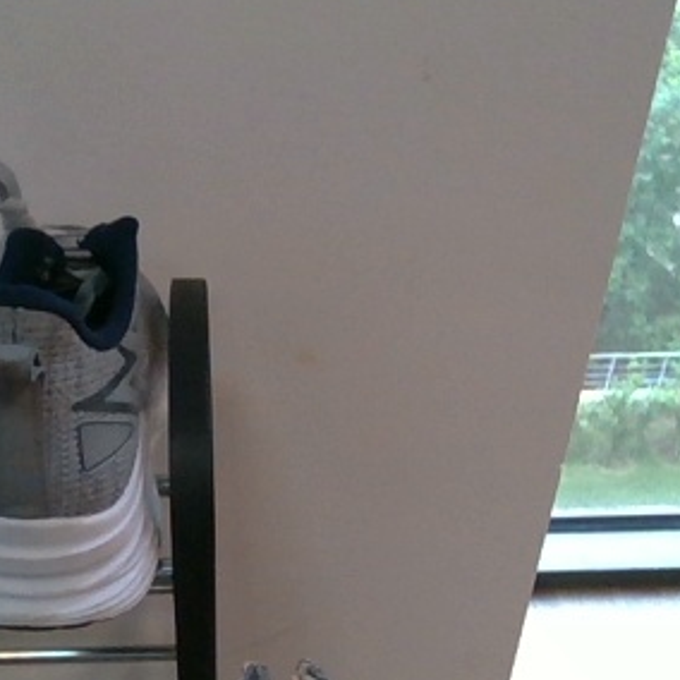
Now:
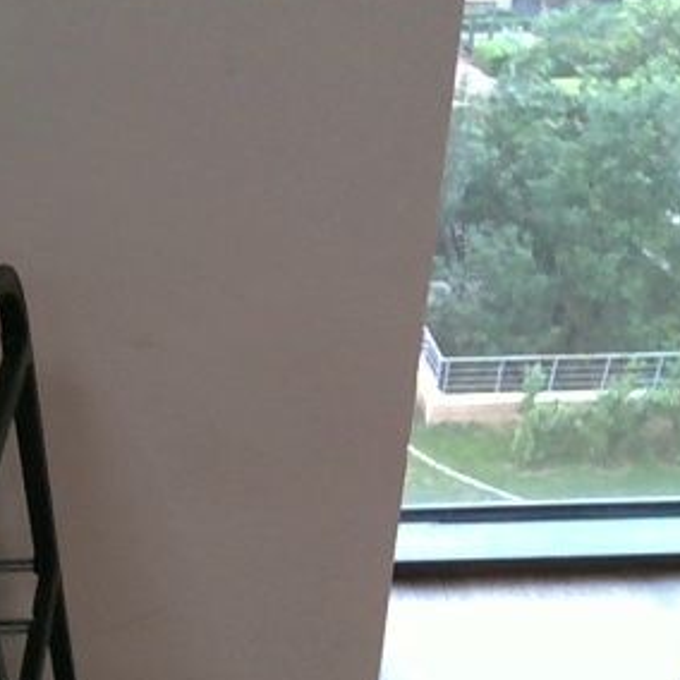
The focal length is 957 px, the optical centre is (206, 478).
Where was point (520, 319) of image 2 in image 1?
hidden
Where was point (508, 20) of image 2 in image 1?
hidden
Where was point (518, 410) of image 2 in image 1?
hidden
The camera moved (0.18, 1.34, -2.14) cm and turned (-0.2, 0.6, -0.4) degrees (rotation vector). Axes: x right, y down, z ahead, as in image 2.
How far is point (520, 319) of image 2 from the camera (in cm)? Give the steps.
In image 1: hidden, so can't triangulate
Estimated depth: about 99.8 cm
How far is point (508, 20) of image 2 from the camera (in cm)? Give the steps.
In image 1: hidden, so can't triangulate
Estimated depth: about 82.5 cm
